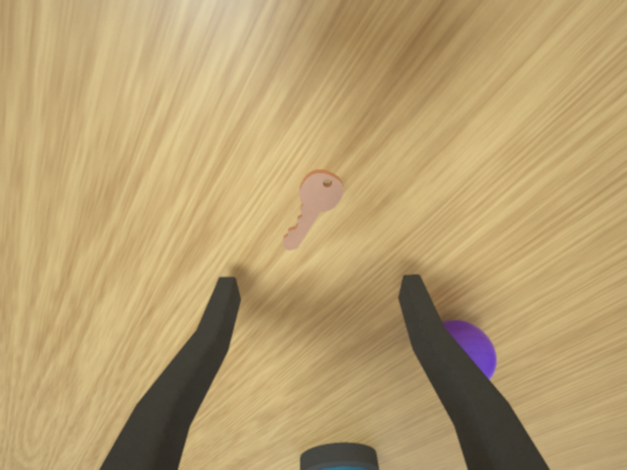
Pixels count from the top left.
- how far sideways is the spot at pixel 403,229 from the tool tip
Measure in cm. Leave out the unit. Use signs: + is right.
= 4.2
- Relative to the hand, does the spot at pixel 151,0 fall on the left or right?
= left
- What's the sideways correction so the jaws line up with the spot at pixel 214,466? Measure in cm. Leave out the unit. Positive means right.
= -12.2
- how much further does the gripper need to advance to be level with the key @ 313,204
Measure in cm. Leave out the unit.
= 1.0
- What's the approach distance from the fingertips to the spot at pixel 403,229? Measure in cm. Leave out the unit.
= 1.5
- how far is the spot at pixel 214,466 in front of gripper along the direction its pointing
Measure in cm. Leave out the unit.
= 1.0
